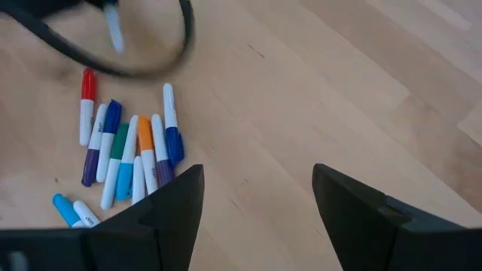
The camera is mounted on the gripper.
[request] If the image were flipped left-to-right, on which side of the blue-capped white marker near x=175, y=145 would the purple-capped marker near x=94, y=143 be, left or right?
[A] left [B] right
[reply] B
[request] Coming at the blue-capped white marker near x=175, y=145 from the same side as the purple-capped marker near x=94, y=143: is that the left or right in the camera image?
[A] right [B] left
[reply] B
